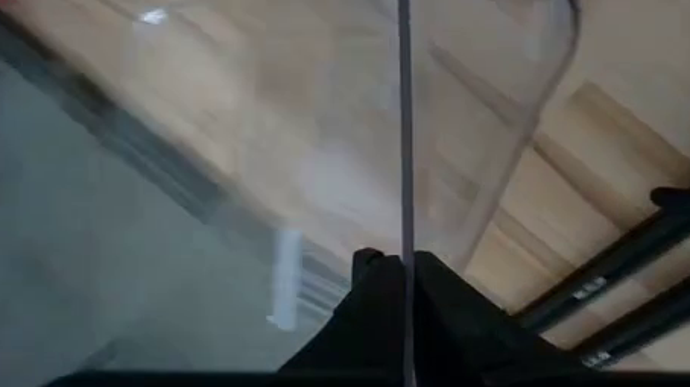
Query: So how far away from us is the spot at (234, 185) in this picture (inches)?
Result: 19.6
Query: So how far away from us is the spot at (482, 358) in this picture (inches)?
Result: 2.4
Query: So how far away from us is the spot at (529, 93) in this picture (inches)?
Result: 13.3
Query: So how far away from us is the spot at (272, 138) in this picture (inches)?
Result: 17.9
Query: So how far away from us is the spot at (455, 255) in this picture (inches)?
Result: 16.9
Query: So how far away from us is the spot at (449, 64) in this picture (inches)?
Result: 13.9
